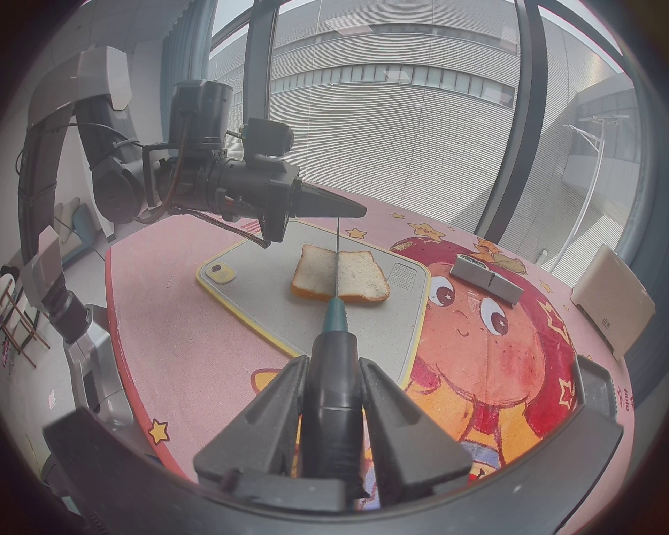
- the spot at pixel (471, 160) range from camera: 58.1 cm
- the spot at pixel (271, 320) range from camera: 15.6 cm
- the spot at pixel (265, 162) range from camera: 13.7 cm
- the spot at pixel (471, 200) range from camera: 66.1 cm
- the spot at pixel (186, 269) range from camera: 19.9 cm
